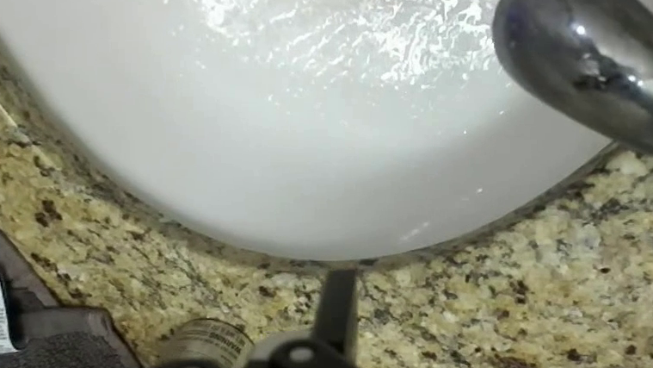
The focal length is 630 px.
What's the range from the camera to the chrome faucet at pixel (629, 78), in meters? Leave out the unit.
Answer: 0.159
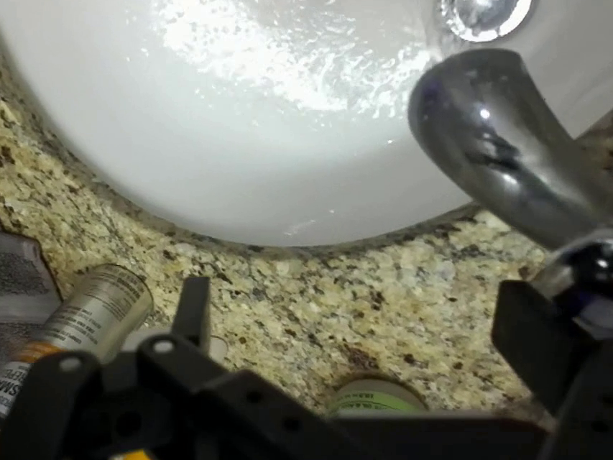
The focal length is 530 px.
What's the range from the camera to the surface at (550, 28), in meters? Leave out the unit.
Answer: 0.344
